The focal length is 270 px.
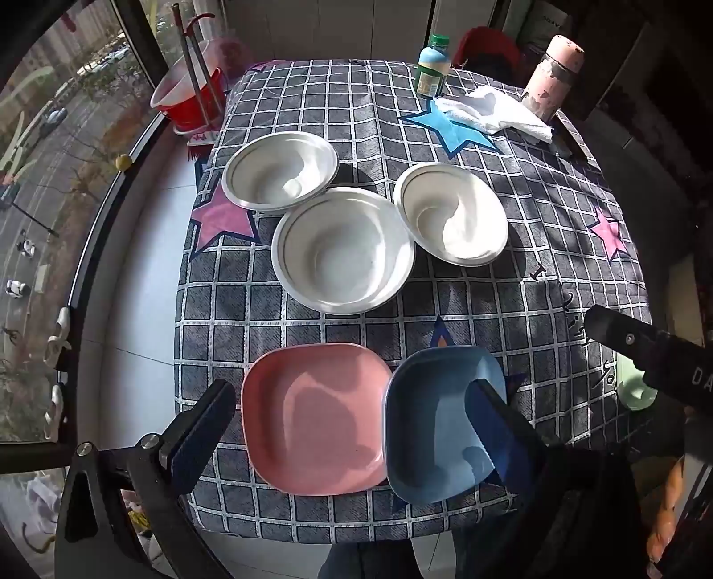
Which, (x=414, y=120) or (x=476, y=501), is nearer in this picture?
(x=476, y=501)

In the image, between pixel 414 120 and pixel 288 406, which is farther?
pixel 414 120

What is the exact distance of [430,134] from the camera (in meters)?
0.357

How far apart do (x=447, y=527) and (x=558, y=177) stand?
56.4 centimetres

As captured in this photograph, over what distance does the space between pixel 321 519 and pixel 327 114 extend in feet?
1.814

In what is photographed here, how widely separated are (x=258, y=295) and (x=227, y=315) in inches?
1.68

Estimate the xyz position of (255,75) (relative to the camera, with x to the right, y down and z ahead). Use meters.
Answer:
(-0.207, -0.481, 0.406)

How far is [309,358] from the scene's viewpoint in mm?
268

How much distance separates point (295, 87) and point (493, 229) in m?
0.430

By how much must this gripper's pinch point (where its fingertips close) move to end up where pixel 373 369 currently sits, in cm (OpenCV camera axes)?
(2.1, 3.2, 13.3)

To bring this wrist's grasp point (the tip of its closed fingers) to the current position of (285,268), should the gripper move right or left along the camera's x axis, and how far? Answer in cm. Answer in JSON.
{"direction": "left", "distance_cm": 6.2}

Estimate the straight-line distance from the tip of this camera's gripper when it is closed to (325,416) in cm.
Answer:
15.1

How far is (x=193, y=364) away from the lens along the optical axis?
26.4 centimetres

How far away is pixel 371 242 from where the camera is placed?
29.0 centimetres

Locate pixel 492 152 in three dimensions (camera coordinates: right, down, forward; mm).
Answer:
(226, -241, 354)

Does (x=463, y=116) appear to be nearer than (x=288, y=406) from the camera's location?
No

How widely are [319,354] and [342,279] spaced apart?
80mm

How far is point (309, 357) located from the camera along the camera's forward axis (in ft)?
0.878

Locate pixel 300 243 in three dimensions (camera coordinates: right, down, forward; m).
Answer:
(-0.054, -0.061, 0.277)

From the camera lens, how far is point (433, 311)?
286mm

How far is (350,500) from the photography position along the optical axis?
23.3 centimetres

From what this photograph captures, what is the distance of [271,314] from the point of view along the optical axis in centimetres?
28.2

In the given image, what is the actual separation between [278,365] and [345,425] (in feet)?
0.295

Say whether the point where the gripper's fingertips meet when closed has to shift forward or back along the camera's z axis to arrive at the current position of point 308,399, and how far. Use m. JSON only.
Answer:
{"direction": "forward", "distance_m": 0.129}

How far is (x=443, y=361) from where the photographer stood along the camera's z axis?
0.249 m
